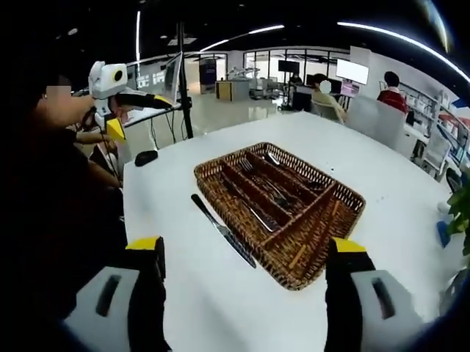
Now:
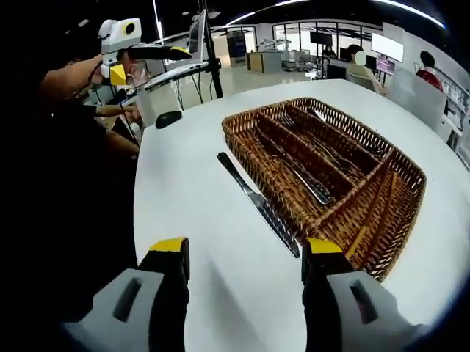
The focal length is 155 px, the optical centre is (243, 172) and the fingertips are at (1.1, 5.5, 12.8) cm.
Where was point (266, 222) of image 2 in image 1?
[230, 246]
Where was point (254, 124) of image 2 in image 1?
[219, 169]
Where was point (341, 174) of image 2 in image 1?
[282, 210]
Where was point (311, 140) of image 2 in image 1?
[264, 181]
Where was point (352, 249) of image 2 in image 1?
[294, 261]
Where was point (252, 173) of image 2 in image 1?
[219, 211]
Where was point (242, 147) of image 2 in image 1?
[210, 193]
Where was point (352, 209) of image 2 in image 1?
[295, 233]
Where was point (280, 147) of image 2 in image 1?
[239, 189]
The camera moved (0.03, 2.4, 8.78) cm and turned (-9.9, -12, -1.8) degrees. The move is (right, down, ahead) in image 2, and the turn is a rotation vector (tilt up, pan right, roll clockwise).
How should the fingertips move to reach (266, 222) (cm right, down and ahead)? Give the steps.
In image 1: (230, 246)
Lens distortion: small
With the camera's turn undone = (230, 246) rotated by (9.9, 12, 1.8) degrees = (261, 216)
Disparity in y = 216 − 222 = -6 px, too small to triangulate
Depth ≈ 19.5 cm
Right of the camera ≈ 2.9 cm
Down from the camera ≈ 6.6 cm
From the fingertips = (right, down, depth) − fingertips = (2.9, 6.6, 19.5) − (1.1, 5.5, 12.8) = (1.8, 1.1, 6.7) cm
Between the fingers? no
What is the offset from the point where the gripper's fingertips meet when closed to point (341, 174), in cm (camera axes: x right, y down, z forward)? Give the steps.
In image 1: (282, 210)
Lens distortion: too large to triangulate
Depth ≈ 16.9 cm
Right of the camera ≈ 12.5 cm
Down from the camera ≈ 0.3 cm
From the fingertips = (right, down, depth) − fingertips = (12.5, 0.3, 16.9) − (1.1, 5.5, 12.8) = (11.4, -5.2, 4.1) cm
Between the fingers? no
